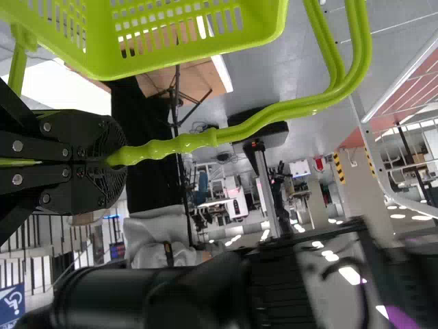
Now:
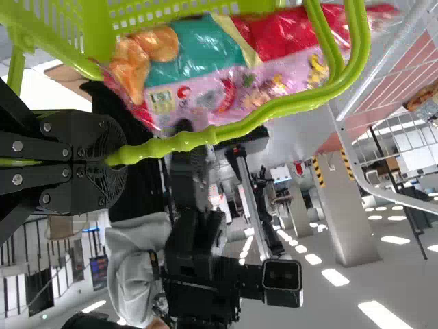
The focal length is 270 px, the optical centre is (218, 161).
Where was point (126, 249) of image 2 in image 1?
[142, 239]
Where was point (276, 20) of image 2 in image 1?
moved
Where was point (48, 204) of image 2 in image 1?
on the gripper
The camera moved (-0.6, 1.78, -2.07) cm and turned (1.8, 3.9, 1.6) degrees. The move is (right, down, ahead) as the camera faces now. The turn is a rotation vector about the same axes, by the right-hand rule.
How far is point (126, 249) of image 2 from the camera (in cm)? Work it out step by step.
Match in image 1: (142, 239)
Lens distortion: small
Corrected for the turn = (142, 239) rotated by (-1.8, -3.9, -1.6) degrees = (123, 253)
Disparity in y = 253 − 249 = 4 px, too small to triangulate
Depth ≈ 125.7 cm
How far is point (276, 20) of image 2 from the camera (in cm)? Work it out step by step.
Match in image 1: it moved, so can't triangulate
Depth ≈ 24.7 cm
